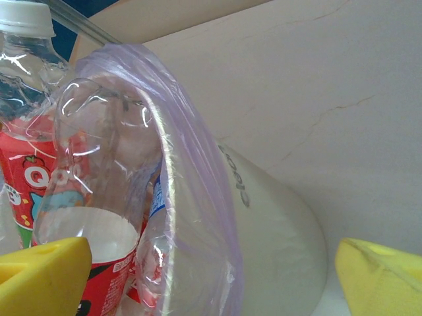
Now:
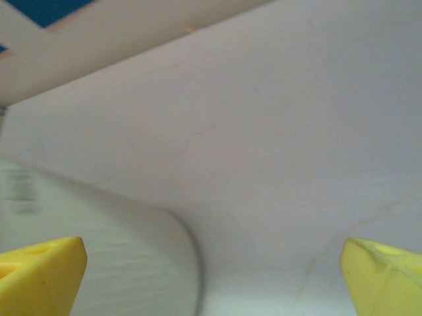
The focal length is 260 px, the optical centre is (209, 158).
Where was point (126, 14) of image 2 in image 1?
out of view
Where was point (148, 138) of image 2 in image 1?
[271, 104]
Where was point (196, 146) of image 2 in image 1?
[331, 123]
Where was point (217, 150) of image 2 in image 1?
[361, 133]
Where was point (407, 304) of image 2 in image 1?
on the gripper
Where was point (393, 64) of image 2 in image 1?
out of view
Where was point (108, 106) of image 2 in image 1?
[228, 61]
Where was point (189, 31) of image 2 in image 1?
out of view
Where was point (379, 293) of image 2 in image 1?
on the gripper
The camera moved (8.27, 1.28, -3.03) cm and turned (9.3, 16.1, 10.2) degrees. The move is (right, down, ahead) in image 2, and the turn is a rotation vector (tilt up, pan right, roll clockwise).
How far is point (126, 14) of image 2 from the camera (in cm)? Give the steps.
In image 1: out of view, so can't triangulate
Depth by eye ~ 51.5 cm
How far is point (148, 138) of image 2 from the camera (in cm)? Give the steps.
In image 1: (271, 104)
Lens distortion: small
Without the rotation = (271, 104) rotated by (-9.3, -16.1, -10.2) degrees = (190, 144)
Disparity in x = 190 - 148 = 42 px
Pixels from centre = 190 - 209 = -19 px
Depth = (focal length * move right - pixels from centre * move ahead) / disparity = (260 * 8.27 - (-19) * (-3.03)) / 42 = (2150.2 - 57.57) / 42 = 2092.63 / 42 = 49.8 cm
